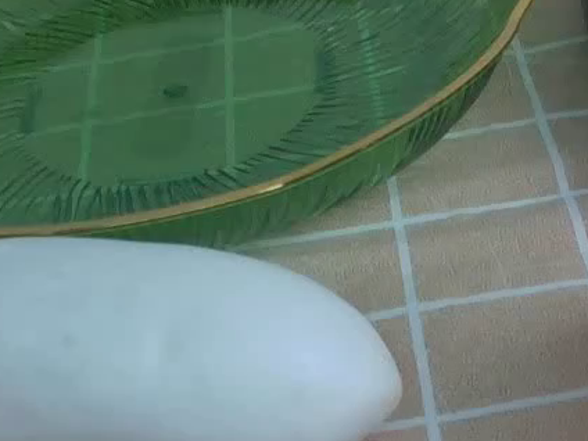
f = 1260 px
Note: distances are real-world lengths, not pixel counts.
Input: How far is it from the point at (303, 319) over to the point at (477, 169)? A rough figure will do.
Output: Somewhere around 118 mm.
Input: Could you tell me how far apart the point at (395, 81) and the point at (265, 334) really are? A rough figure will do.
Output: I get 165 mm.
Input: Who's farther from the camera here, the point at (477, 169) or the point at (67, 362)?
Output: the point at (477, 169)
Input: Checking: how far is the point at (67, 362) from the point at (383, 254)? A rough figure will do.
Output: Around 111 mm.
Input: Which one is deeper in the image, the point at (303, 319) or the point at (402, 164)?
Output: That's the point at (402, 164).
